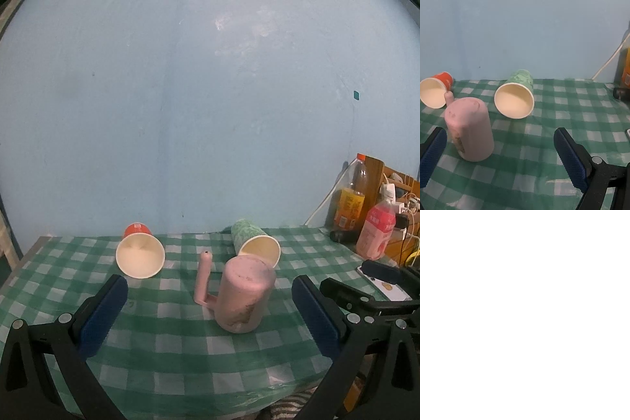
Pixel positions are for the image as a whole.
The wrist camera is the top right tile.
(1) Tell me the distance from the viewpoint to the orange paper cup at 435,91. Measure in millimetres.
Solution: The distance between the lens and the orange paper cup at 435,91 is 349 millimetres.
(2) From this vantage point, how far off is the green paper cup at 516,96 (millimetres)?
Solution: Looking through the camera, the green paper cup at 516,96 is about 358 millimetres away.
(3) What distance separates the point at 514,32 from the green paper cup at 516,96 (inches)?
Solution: The actual distance between the point at 514,32 and the green paper cup at 516,96 is close to 7.3 inches.
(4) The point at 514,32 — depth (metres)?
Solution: Relative to the camera, the point at 514,32 sits at a depth of 0.378 metres.
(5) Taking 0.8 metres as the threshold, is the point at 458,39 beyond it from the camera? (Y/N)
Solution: N
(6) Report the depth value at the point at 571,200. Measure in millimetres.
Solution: The z-distance from the camera to the point at 571,200 is 184 millimetres.
